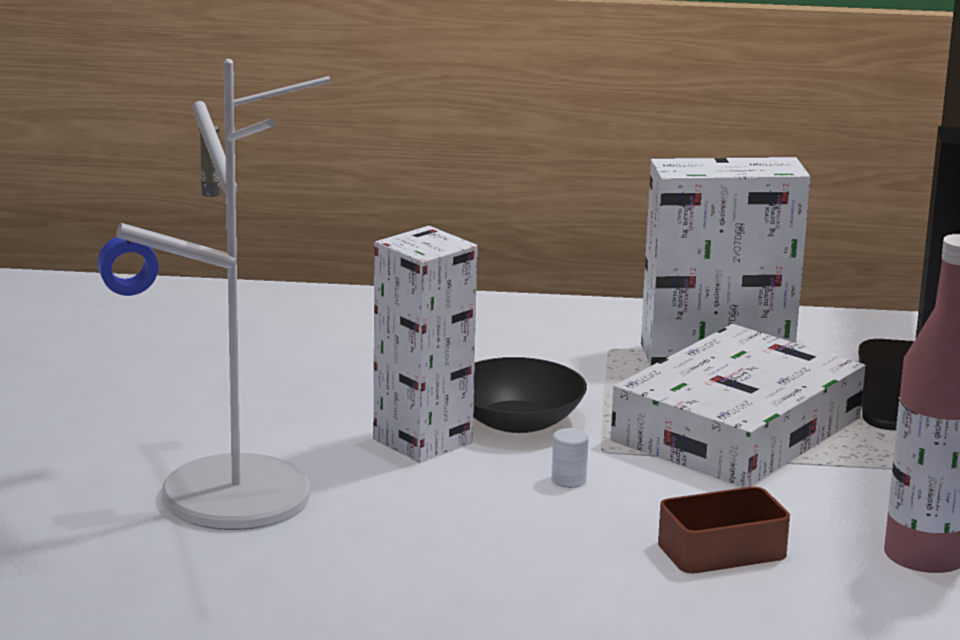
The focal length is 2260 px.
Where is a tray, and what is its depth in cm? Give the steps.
Position in the image: (723, 529)
Opposite edges: (658, 539), (789, 520)
Size in the image = √((789 - 658)² + (539 - 520)²) = 132 px
Real size ≈ 11.8 cm
Distance from the camera = focal length × real size / size in the image = 2260 × 11.8 / 132 = 202.0 cm
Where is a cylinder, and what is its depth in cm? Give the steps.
Position in the image: (569, 457)
Opposite edges: (568, 487), (571, 428)
Size in the image = √((571 - 568)² + (487 - 428)²) = 59 px
Real size ≈ 5.6 cm
Distance from the camera = focal length × real size / size in the image = 2260 × 5.6 / 59 = 214.5 cm
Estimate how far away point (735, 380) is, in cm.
223.6
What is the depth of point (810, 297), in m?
2.75
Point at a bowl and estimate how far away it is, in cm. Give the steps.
Position in the image: (524, 393)
Opposite edges: (474, 395), (584, 395)
Size in the image = 584 - 474 = 110 px
Real size ≈ 11.5 cm
Distance from the camera = focal length × real size / size in the image = 2260 × 11.5 / 110 = 236.3 cm
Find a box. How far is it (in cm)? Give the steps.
Position in the image: (722, 249)
Opposite edges: (645, 257), (802, 265)
Size in the image = √((802 - 645)² + (265 - 257)²) = 157 px
Real size ≈ 16.5 cm
Distance from the camera = focal length × real size / size in the image = 2260 × 16.5 / 157 = 237.5 cm
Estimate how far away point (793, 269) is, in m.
2.39
